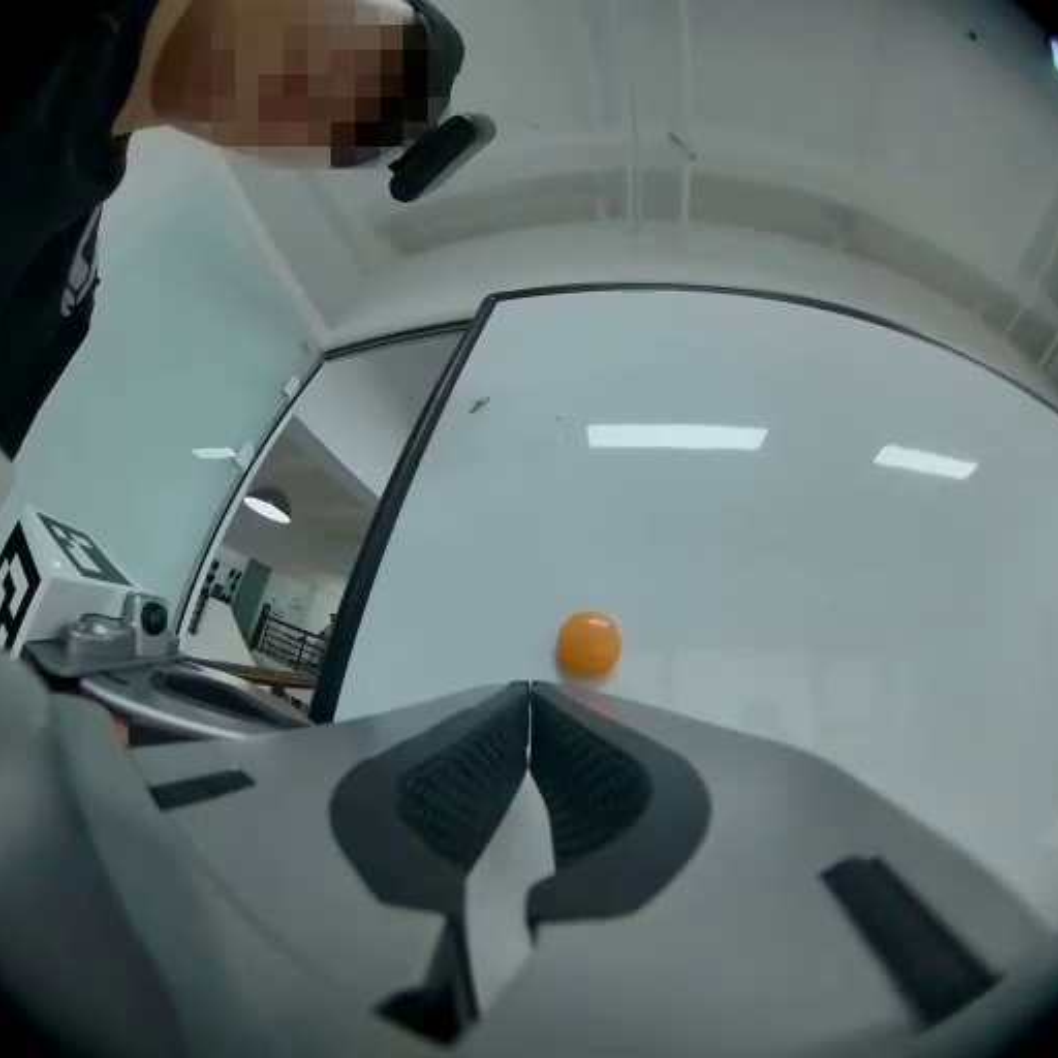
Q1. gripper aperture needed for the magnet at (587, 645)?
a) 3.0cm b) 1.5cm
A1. a

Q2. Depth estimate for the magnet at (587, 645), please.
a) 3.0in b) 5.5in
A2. b

